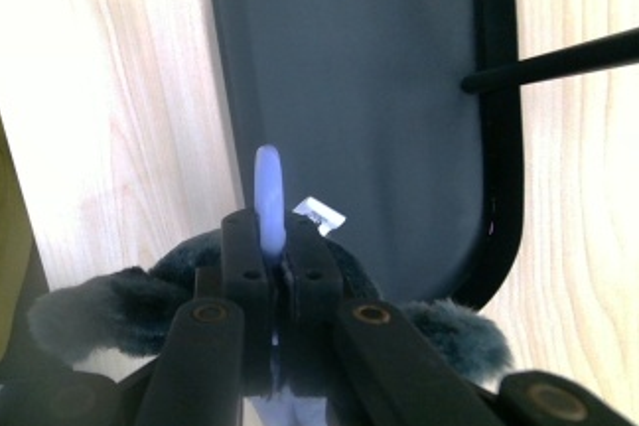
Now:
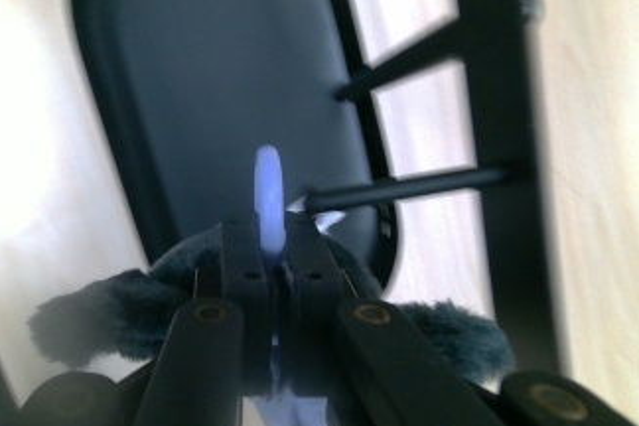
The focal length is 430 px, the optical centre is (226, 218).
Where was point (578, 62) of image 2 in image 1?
out of view
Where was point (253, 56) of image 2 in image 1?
[385, 35]
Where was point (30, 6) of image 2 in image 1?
out of view
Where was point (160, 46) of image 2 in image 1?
[289, 13]
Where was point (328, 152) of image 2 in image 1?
[445, 145]
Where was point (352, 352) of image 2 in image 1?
on the gripper
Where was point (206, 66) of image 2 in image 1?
[333, 39]
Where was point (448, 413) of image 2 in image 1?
on the gripper
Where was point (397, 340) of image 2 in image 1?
on the gripper
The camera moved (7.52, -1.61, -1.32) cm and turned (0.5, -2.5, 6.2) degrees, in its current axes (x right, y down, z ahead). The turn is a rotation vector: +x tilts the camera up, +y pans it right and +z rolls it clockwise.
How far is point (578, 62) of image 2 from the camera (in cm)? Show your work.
Same point in image 1: out of view, so can't triangulate
Depth ~ 25.2 cm
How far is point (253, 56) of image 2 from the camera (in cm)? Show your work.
Same point in image 1: (385, 35)
Lens distortion: small
Corrected for the turn = (385, 35) rotated by (-0.5, 2.5, -6.2) degrees = (385, 19)
Parallax in x = 385 - 253 = 132 px
Pixels from centre = 385 - 226 = 159 px
Depth = (focal length * move right - pixels from centre * move ahead) / parallax = (430 * 7.52 - 159 * (-1.32)) / 132 = (3233.6 - (-209.88)) / 132 = 3443.48 / 132 = 26.1 cm
